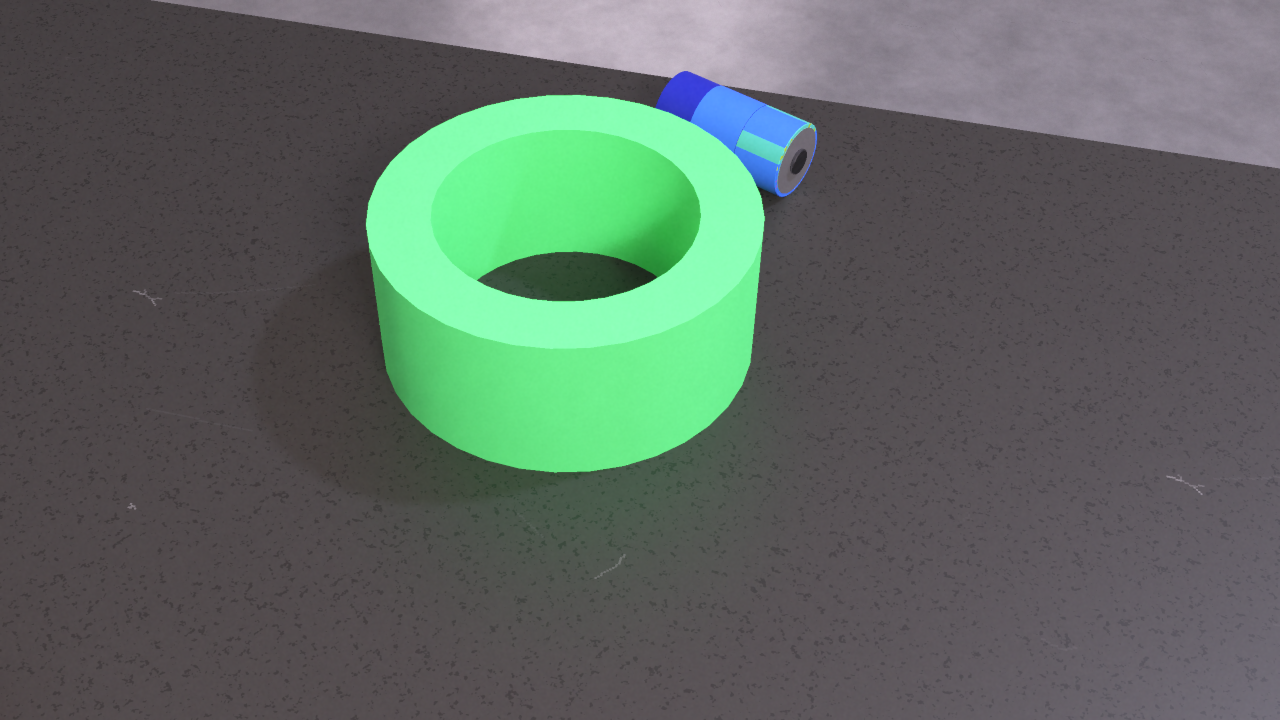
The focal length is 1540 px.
Please tell me the depth of the battery @ 745,129 as seen from the camera. I need it in millimetres. Answer: 505 millimetres.
From the camera's point of view, which is nearer: the surface at 573,244 or the surface at 629,320? Answer: The surface at 629,320.
Which is nearer to us in this shot, the surface at 1247,257 or the surface at 679,47? Answer: The surface at 1247,257.
I want to know how far the surface at 50,268 is from the camera. I need it in millimetres. Answer: 485 millimetres.
how far away is the surface at 633,383 from the camera in this shot
I need it in millimetres. Answer: 409 millimetres.
I want to know how far the battery @ 745,129 is from the surface at 573,244. I need it in millimetres. Answer: 69 millimetres.
